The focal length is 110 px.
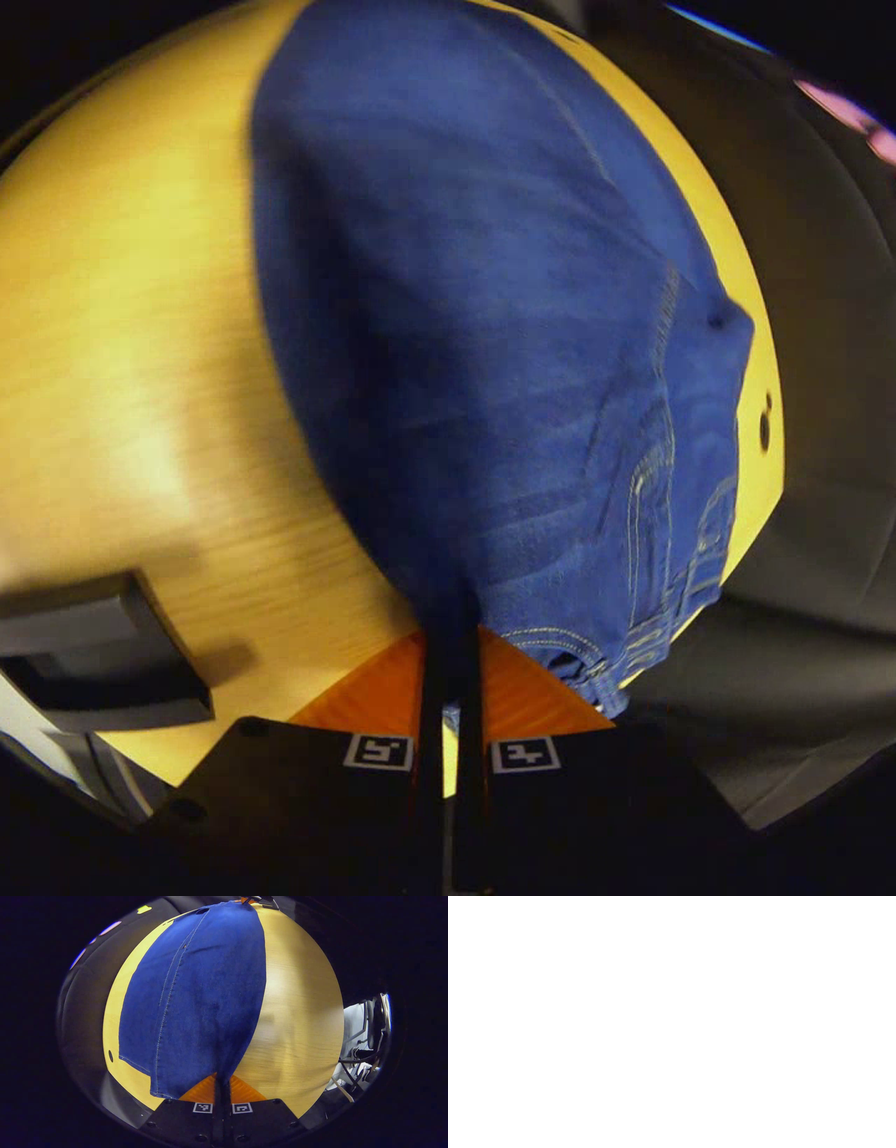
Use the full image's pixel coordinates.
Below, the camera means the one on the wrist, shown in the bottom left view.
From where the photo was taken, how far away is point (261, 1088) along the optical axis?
12.3 cm

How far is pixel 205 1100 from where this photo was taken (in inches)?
2.87

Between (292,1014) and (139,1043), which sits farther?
(139,1043)

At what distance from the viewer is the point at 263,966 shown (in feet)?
0.43

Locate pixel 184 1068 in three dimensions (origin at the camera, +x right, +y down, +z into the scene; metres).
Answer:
(-0.054, 0.069, 0.140)

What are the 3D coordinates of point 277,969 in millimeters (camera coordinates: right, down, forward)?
(74, -87, 125)

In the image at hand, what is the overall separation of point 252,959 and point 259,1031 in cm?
11.6

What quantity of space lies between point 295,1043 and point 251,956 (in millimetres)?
150

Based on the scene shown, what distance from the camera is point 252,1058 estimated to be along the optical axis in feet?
0.43

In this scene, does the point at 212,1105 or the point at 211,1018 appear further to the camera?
the point at 211,1018

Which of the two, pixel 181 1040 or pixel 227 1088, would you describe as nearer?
pixel 227 1088

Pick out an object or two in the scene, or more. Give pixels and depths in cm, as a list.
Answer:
- jeans [195, 1001]: 14.6 cm
- wooden table [297, 1018]: 11.8 cm

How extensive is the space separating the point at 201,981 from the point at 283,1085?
0.663 feet

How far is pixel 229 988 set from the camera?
0.449 ft

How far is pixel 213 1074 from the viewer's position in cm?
12.8

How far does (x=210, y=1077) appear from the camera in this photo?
0.383 feet

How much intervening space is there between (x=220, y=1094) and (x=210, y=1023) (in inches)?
3.67

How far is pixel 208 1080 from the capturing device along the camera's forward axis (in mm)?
111
